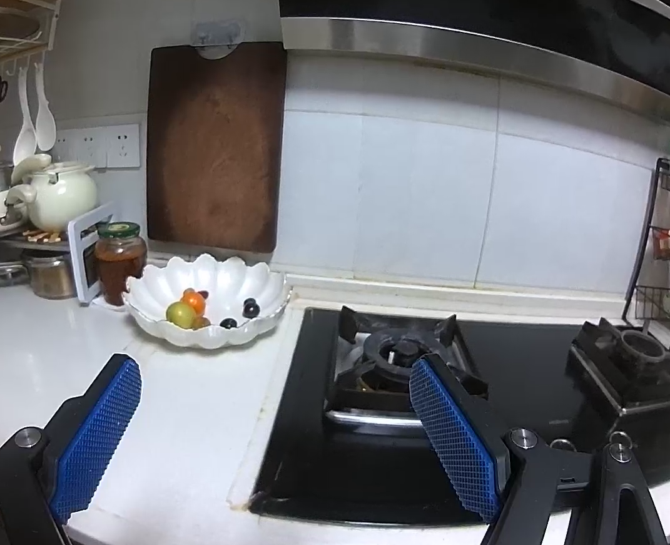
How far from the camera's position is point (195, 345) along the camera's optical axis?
1.740 ft

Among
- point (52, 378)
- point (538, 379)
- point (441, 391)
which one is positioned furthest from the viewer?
point (538, 379)

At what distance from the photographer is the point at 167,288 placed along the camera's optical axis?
2.224 ft

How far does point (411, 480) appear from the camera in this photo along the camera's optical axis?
36.7cm

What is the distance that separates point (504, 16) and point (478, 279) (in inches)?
19.75

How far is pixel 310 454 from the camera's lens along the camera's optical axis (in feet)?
1.283

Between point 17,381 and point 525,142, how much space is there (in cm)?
95.3

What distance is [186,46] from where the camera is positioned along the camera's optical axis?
0.590 meters

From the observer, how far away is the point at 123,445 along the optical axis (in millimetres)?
356

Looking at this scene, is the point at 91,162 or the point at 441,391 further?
the point at 91,162

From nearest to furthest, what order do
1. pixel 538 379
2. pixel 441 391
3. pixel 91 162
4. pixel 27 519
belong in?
pixel 27 519 < pixel 441 391 < pixel 538 379 < pixel 91 162

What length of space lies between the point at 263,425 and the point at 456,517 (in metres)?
0.246

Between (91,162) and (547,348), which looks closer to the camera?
(547,348)

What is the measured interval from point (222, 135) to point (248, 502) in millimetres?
590

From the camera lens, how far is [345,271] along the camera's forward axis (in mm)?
769

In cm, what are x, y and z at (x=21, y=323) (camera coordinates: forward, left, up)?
(52.5, 55.9, -10.6)

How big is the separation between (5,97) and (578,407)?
124.9 cm

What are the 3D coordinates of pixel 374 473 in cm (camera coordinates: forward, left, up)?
(37.2, -4.9, -21.4)

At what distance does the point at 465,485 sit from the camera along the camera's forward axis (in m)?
0.080

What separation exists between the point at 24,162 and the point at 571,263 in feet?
3.775

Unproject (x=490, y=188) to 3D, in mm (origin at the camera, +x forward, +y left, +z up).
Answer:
(695, -306, 157)

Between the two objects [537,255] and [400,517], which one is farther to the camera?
[537,255]

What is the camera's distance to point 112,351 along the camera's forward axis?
1.691 ft
